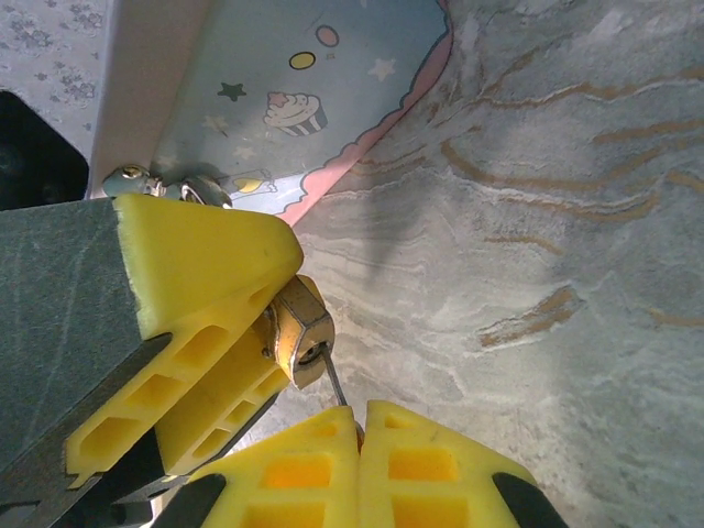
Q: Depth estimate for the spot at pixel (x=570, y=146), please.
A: It's roughly 8.1 centimetres from the lens.
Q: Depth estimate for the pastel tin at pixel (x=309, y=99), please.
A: It's roughly 11.7 centimetres from the lens.
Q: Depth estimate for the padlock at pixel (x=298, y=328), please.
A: It's roughly 9.0 centimetres from the lens.
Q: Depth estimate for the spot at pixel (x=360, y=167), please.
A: It's roughly 14.2 centimetres from the lens.
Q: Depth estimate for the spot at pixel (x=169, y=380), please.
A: It's roughly 7.7 centimetres from the lens.
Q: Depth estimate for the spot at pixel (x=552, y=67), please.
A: It's roughly 8.6 centimetres from the lens.
